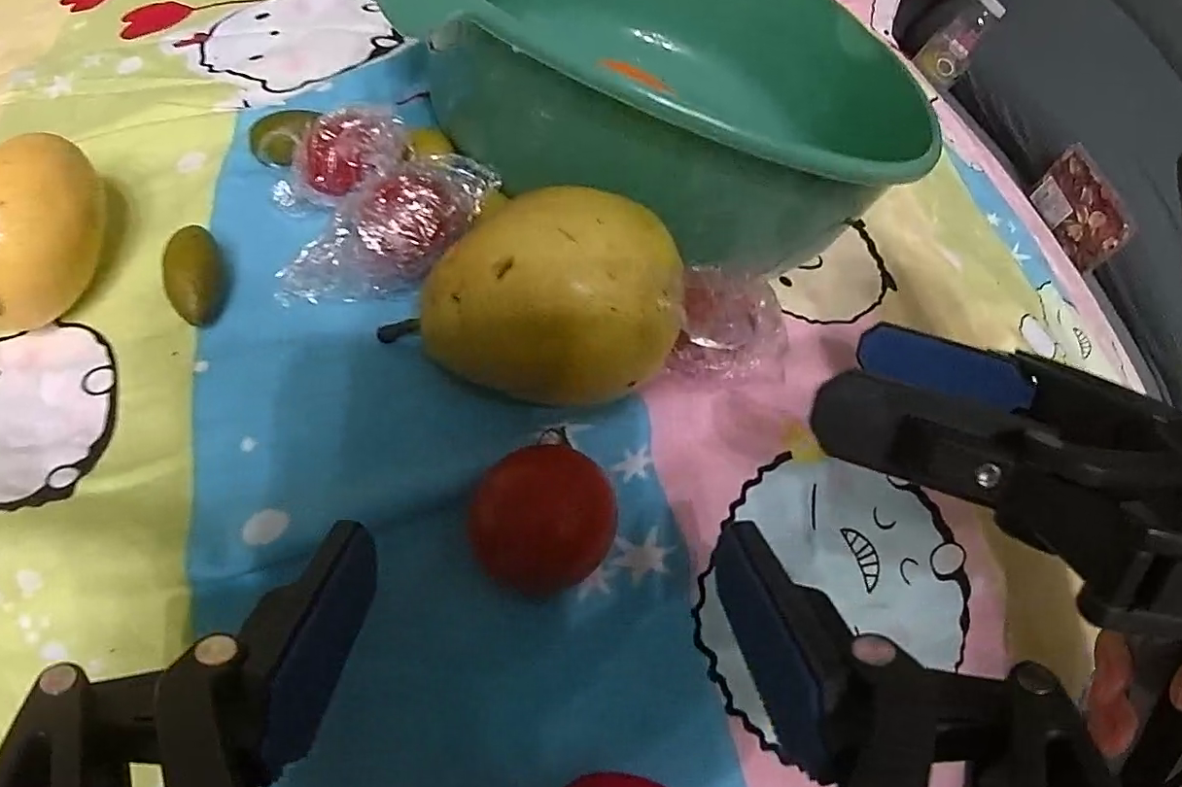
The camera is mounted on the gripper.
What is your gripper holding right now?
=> Nothing; it's open and empty.
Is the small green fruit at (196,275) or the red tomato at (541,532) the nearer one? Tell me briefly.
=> the red tomato
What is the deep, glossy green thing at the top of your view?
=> It is a green plastic bowl or basin.
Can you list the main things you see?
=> Green basin, yellow pear, yellow-orange fruit, small green fruits, round red fruit, plastic-wrapped red items, patterned cloth, grippers
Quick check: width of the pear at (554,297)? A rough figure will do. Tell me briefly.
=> 6cm, roughly.
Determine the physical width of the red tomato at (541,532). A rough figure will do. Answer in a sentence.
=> My estimate is 3cm.
